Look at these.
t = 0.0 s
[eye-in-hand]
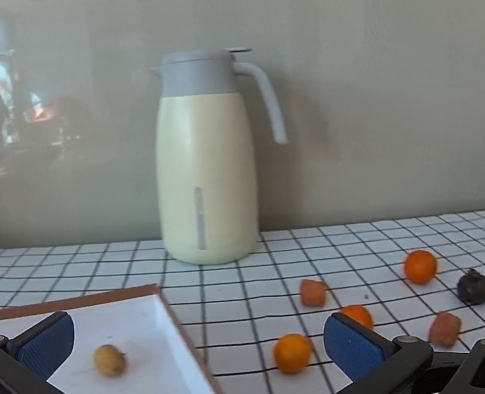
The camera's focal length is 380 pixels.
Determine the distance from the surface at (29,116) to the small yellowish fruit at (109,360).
Roughly 46.8 centimetres in a straight line.
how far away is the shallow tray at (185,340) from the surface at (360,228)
Roughly 42.6 centimetres in a straight line.
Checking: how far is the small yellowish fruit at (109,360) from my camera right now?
Somewhere near 27.3 centimetres.
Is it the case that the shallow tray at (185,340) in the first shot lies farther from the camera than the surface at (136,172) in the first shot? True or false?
False
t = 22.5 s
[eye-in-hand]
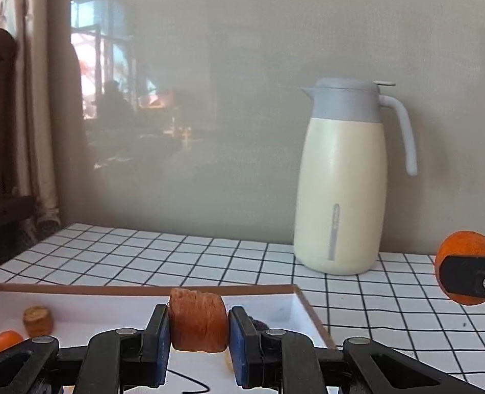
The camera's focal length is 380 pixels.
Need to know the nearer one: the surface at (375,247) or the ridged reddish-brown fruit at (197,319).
That would be the ridged reddish-brown fruit at (197,319).
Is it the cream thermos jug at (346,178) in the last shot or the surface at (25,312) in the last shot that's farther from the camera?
Looks like the cream thermos jug at (346,178) in the last shot.
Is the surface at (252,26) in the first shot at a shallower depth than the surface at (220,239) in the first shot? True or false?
False
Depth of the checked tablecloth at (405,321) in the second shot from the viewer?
Its depth is about 41.9 centimetres.
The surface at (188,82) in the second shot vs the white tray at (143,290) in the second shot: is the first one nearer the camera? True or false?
False
